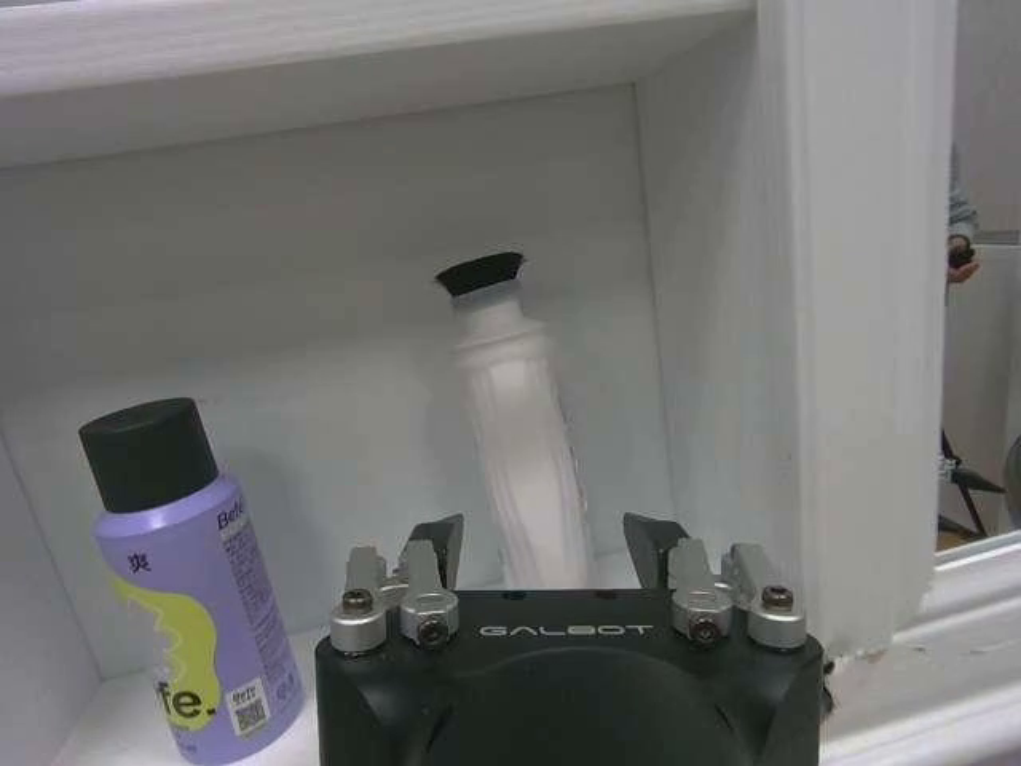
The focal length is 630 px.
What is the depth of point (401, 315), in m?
0.26
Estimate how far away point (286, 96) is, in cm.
18.4
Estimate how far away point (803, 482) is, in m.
0.18
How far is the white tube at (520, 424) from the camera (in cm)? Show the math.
Actual size ≈ 3.2 cm
Endpoints: (475, 435), (563, 415)
Apparent size = sqrt((563 - 475)^2 + (435 - 415)^2) = 90 px
Depth = focal length * actual size / apparent size = 630 * 3.2 / 90 = 22.4 cm
